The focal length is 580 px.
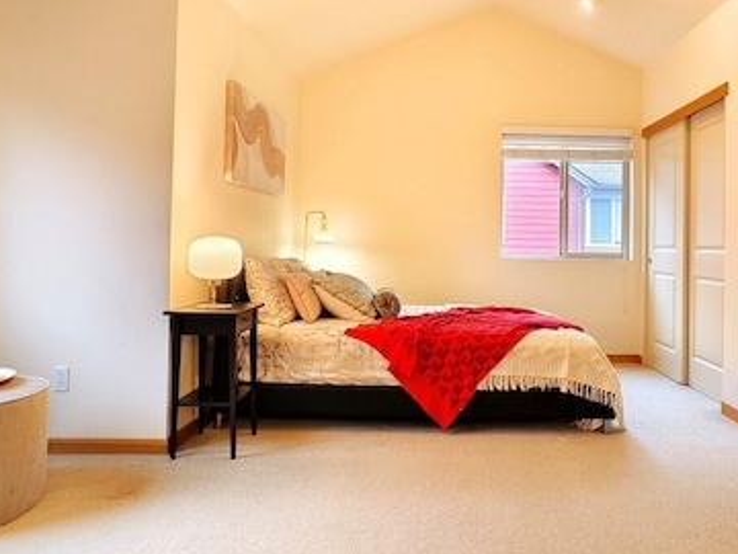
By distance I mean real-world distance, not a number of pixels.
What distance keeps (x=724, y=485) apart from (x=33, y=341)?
3.28 m

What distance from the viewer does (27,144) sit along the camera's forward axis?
3.03m

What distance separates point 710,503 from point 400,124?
3.91 meters

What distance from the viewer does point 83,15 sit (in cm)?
295

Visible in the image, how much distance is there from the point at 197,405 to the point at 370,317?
4.04 ft

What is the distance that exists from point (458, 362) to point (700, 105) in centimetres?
252

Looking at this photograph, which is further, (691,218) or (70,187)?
(691,218)

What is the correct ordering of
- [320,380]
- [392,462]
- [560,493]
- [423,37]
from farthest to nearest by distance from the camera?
[423,37], [320,380], [392,462], [560,493]

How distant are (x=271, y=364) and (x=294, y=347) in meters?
0.16

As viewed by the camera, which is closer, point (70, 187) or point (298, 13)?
point (70, 187)

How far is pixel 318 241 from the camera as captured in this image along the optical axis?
5156mm

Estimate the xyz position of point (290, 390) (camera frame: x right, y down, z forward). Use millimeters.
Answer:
(-421, 631, 3448)

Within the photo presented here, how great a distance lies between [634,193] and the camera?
4955 millimetres

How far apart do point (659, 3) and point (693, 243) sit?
5.75 feet

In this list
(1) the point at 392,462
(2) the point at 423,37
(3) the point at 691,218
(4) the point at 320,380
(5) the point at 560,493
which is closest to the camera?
(5) the point at 560,493

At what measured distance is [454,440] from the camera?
3.15m

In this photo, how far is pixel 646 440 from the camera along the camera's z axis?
9.96 feet

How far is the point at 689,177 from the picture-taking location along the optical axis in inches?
160

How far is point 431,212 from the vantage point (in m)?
5.21

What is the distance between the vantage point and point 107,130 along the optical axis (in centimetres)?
297

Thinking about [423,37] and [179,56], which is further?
[423,37]

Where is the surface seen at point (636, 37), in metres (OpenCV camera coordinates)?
(2.20, -1.96, 4.34)

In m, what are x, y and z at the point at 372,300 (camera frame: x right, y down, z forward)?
(0.05, 0.14, 3.92)
